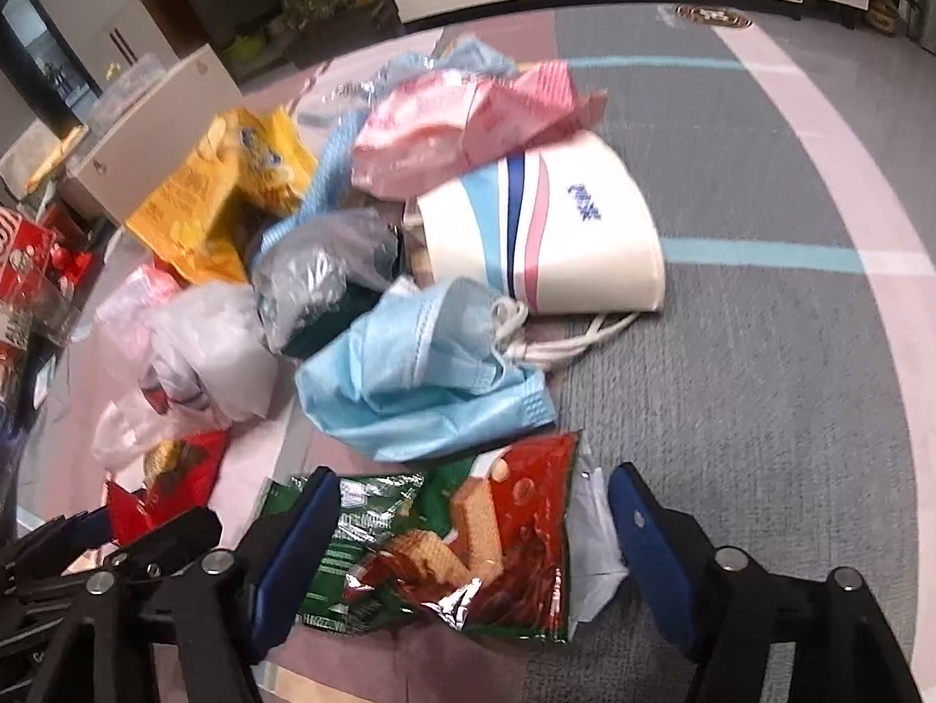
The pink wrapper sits 157 millimetres from the camera.
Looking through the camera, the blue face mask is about 137 millimetres away.
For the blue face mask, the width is 70 millimetres.
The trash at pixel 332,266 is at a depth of 163 millimetres.
